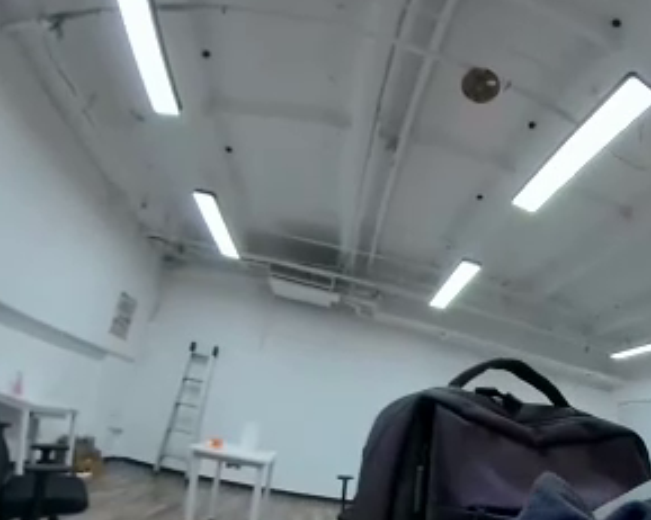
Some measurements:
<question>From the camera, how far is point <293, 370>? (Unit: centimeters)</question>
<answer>480.8cm</answer>
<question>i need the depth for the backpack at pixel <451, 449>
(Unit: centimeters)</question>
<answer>21.3cm</answer>
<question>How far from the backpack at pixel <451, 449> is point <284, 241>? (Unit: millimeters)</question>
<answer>4932mm</answer>
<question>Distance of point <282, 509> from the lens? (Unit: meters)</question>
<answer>3.436m</answer>
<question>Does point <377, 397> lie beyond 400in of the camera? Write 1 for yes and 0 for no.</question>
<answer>0</answer>
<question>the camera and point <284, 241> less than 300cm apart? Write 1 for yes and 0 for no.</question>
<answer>0</answer>
